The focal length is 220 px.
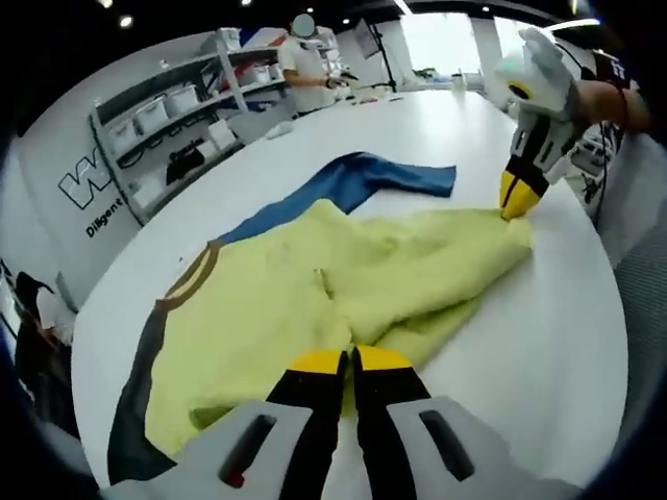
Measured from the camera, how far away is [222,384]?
0.129m

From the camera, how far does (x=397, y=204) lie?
252 mm

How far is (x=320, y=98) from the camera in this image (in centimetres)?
134.2

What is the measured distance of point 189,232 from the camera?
375 mm

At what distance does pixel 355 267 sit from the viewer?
18.5 centimetres

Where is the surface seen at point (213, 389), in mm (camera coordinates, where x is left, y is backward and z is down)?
(97, -127, 108)

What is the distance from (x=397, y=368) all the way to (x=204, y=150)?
233.7 cm

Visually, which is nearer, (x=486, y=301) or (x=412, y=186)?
(x=486, y=301)

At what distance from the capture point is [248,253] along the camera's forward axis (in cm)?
24.6

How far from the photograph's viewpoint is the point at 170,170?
148.7cm

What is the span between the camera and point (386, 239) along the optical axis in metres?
0.197

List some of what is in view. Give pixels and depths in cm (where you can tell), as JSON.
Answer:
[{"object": "blue sleeve", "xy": [365, 182], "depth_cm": 29.9}, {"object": "person", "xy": [302, 68], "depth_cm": 111.4}, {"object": "white table", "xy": [563, 344]}, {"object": "garment", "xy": [313, 302], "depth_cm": 16.9}]

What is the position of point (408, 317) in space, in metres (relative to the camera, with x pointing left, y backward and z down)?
(-0.046, -0.136, 0.044)

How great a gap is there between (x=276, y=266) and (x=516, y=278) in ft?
0.734

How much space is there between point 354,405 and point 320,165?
1.341 ft

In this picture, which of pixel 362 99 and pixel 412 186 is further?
pixel 362 99

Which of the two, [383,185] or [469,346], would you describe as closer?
[469,346]

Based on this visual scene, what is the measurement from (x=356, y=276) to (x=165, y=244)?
1.490ft
